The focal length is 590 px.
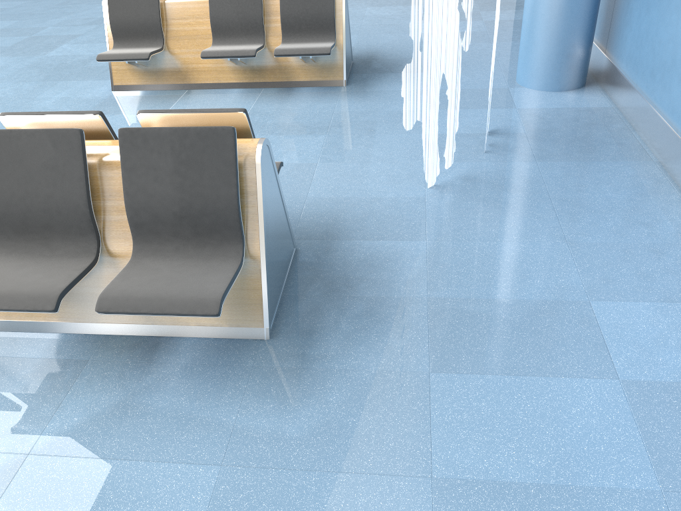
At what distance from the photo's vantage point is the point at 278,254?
2.80 m

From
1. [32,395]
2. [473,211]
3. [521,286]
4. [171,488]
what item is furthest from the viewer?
[473,211]

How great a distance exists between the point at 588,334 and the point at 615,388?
0.31 m

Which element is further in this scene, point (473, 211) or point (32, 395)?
point (473, 211)

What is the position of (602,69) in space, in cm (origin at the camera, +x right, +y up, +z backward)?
(223, 158, -500)

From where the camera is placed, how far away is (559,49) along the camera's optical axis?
4.80m

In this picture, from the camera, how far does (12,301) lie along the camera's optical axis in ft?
7.56

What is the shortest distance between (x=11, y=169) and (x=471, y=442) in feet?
7.11

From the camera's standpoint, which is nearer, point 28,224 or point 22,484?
point 22,484

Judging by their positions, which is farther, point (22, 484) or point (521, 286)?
point (521, 286)

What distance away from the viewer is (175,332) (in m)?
2.67

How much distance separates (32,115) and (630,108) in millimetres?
3936

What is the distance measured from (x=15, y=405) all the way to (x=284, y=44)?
12.8 ft

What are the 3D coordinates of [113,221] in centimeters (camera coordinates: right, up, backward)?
(-99, 15, -258)

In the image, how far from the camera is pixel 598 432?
2116mm

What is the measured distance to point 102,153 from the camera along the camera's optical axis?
252 centimetres

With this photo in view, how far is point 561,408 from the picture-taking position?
7.27 ft

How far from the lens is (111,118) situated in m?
5.09

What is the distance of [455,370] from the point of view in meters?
2.41

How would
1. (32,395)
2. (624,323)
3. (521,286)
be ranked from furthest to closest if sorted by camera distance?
(521,286) > (624,323) > (32,395)

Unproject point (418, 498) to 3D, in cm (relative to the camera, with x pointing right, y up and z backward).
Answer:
(26, -80, -194)

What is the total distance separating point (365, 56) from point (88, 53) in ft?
10.9

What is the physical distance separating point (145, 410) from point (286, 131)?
9.20 ft
